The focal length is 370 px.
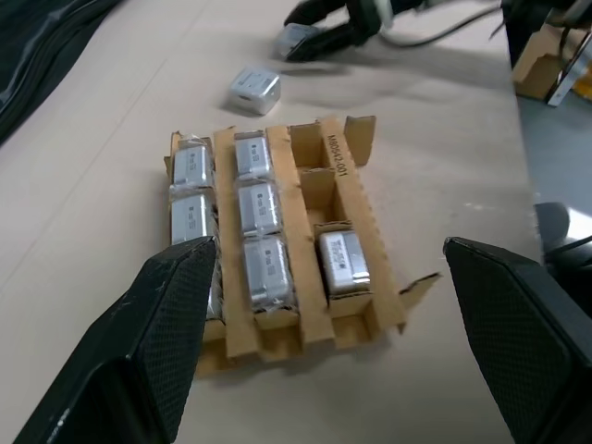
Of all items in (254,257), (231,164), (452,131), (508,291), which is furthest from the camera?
(452,131)

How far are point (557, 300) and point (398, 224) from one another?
22.3cm

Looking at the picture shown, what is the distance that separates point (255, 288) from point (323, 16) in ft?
1.129

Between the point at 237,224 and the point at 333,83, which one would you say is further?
the point at 333,83

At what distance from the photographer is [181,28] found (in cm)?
46.1

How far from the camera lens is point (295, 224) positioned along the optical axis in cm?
24.3

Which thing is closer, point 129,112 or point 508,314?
point 508,314

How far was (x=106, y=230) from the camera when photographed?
286mm

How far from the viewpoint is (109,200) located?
0.994 feet

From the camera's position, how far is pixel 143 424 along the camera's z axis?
63mm

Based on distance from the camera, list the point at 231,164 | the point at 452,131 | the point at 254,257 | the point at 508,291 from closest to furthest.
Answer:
1. the point at 508,291
2. the point at 254,257
3. the point at 231,164
4. the point at 452,131

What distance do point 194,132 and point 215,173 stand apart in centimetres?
9.3

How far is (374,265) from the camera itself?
0.734 ft

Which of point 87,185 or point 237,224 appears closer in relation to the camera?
point 237,224

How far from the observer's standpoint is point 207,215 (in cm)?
24.6

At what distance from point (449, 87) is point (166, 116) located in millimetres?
293

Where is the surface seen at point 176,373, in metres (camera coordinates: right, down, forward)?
(-0.023, 0.029, 0.072)

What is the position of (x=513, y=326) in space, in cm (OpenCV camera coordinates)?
(4.3, 2.0, 7.1)

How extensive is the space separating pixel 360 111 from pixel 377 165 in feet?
0.238

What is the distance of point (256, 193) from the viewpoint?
0.811 ft

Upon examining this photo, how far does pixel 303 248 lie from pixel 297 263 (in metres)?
0.011

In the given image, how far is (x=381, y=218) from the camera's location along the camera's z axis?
0.288m

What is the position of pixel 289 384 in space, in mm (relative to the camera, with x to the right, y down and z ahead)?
(-3, 98, 222)
